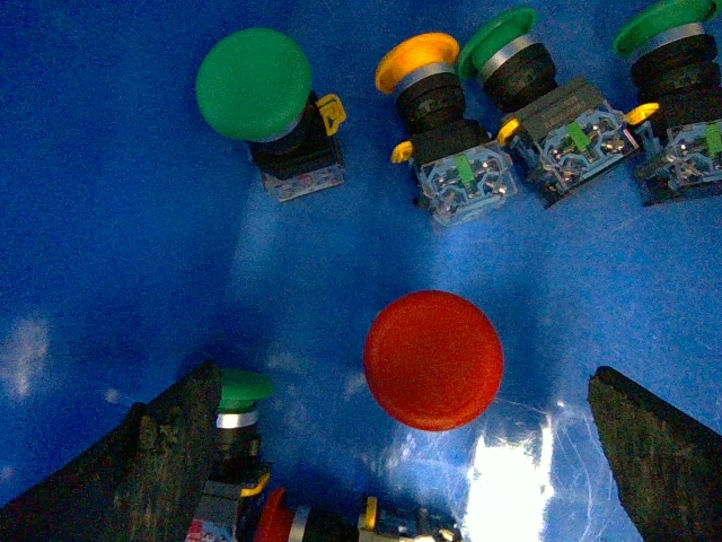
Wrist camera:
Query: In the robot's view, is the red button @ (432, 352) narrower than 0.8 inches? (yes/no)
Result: no
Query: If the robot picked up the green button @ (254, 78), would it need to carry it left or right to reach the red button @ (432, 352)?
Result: right
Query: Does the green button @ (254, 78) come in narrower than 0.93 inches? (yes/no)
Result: no
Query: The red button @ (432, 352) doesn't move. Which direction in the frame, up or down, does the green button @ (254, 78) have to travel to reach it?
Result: down
